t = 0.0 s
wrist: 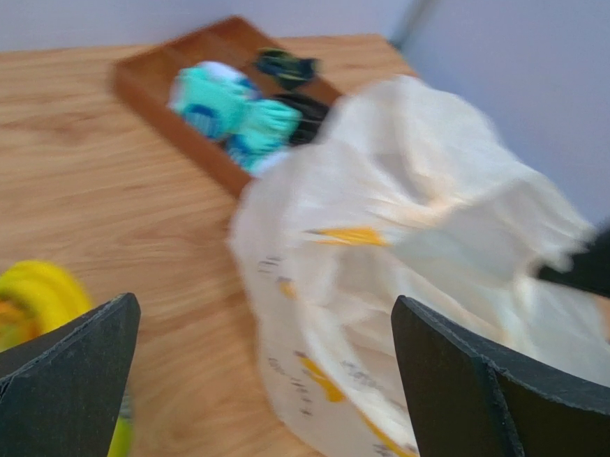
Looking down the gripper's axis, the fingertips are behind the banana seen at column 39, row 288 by 13 cm.
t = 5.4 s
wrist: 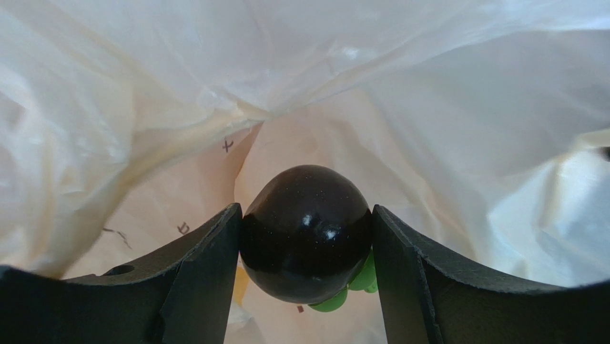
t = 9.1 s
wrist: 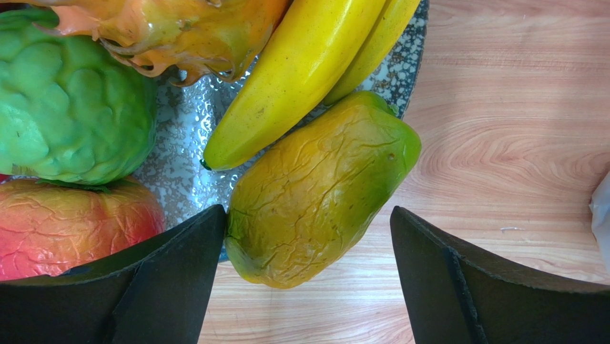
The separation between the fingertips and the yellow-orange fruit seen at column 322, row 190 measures 3 cm.
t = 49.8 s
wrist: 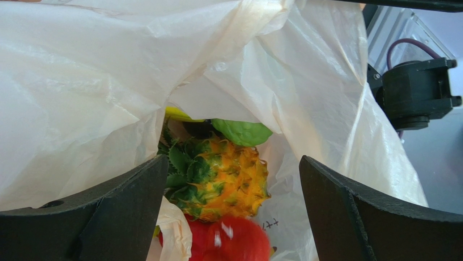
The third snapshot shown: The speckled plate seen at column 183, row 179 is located 9 cm from the end effector's fingertips.
